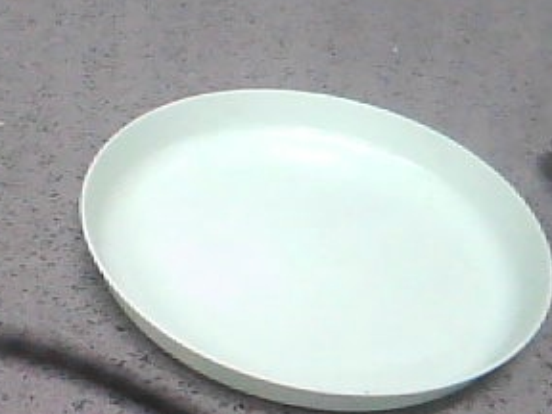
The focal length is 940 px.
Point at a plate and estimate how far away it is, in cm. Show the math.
Pixel: (319, 242)
Endpoints: (80, 204), (550, 298)
Span in the image = sqrt((550 - 80)^2 + (298 - 204)^2) = 479 px
Actual span: about 17.8 cm
Distance from the camera = focal length * actual span / span in the image = 940 * 17.8 / 479 = 34.9 cm
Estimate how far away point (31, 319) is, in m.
0.338
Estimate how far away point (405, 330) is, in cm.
34.9
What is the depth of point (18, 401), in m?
0.310
